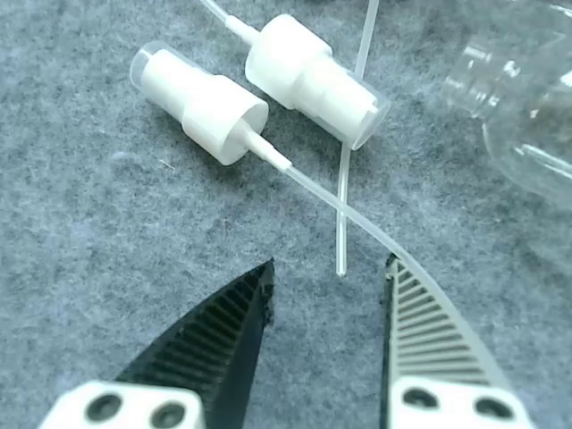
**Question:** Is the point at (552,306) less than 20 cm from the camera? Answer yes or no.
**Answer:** Yes

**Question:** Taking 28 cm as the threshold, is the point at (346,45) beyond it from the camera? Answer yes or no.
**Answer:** No

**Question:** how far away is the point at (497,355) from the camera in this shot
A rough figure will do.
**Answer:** 12 cm

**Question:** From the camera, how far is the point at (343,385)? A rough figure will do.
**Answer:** 13 cm

